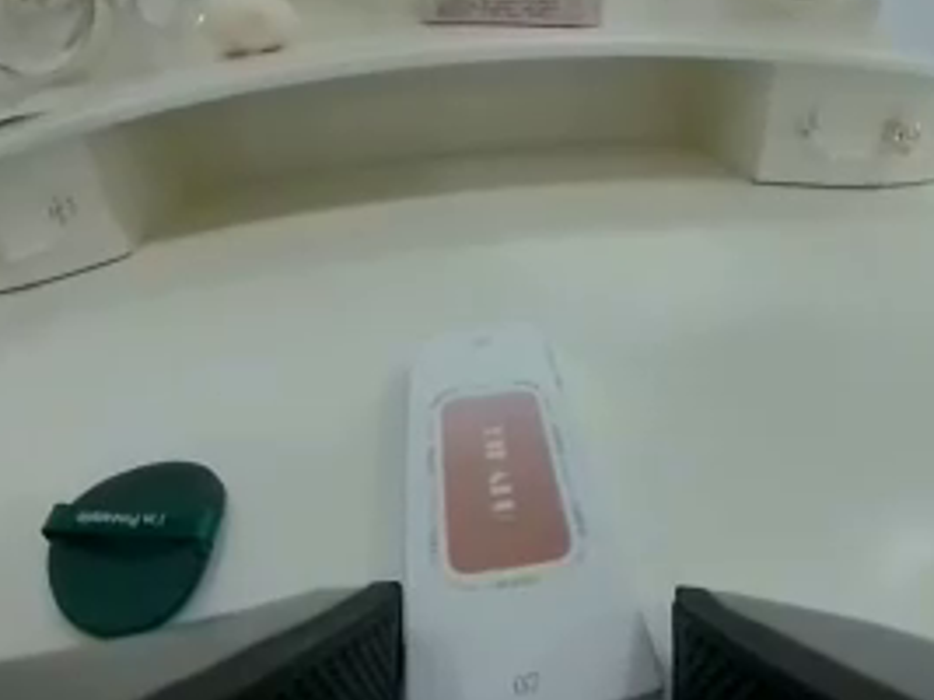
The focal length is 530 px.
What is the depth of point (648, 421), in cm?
15.8
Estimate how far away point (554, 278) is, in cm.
22.7
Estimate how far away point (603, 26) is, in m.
0.259
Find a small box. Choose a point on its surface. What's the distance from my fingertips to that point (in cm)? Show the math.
Where the fingertips would meet: at (512, 580), depth: about 10.7 cm
Small box: at (529, 638), depth: about 9.6 cm
Ahead = object depth - fingertip depth = 9.6 - 10.7 = -1.1 cm
Right of the fingertips: about 0.4 cm
Down from the fingertips: about 0.8 cm
Total distance = sqrt(ahead^2 + right^2 + down^2) = sqrt((-1.1)^2 + 0.4^2 + 0.8^2) = 1.4 cm
